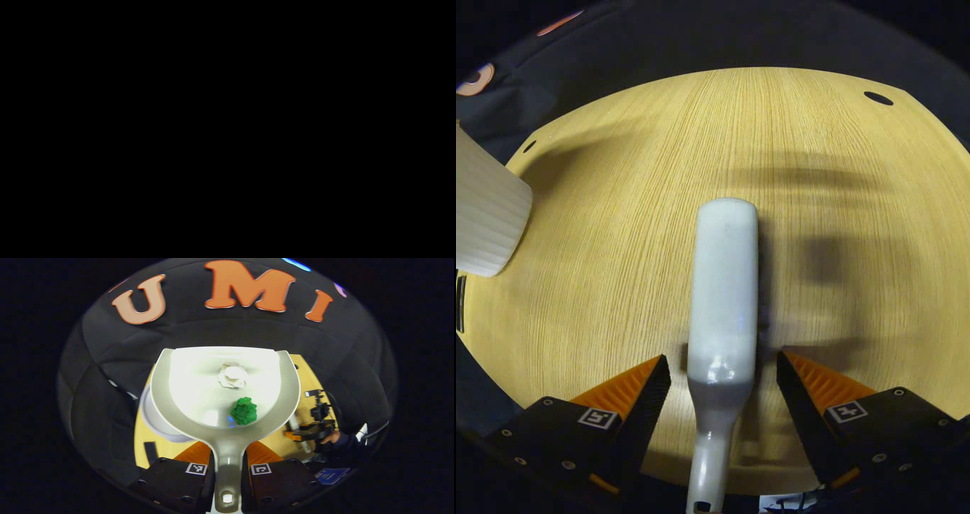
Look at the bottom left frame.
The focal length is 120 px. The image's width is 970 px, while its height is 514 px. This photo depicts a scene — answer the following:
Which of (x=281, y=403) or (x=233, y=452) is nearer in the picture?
(x=233, y=452)

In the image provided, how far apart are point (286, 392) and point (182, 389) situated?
0.509 ft

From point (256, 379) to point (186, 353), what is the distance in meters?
0.120

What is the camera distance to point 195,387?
165 millimetres

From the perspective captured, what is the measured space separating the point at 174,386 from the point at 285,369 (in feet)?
0.580

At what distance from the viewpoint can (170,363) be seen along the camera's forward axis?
163 mm

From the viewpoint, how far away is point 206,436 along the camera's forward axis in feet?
0.381

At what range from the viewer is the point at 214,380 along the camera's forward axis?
16.9cm

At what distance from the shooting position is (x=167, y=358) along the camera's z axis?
0.159 metres

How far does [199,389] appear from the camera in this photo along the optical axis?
0.541 ft

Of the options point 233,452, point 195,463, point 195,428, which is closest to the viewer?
point 195,463

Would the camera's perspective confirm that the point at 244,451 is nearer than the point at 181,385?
Yes

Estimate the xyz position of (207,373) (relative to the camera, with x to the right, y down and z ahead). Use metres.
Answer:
(-0.030, -0.026, 0.171)

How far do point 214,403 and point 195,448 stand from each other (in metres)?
0.077

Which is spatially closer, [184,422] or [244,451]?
[244,451]

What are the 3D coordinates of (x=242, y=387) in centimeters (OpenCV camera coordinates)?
(2.4, -0.1, 16.5)

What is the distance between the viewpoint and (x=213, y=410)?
0.155 m

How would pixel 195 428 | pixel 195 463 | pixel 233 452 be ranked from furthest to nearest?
1. pixel 195 428
2. pixel 233 452
3. pixel 195 463

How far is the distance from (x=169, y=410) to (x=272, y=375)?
16.3cm

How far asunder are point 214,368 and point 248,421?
3.98 inches

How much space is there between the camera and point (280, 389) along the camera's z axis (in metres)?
0.164

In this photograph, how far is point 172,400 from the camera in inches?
5.94

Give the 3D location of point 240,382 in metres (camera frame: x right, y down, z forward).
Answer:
(0.020, -0.010, 0.159)
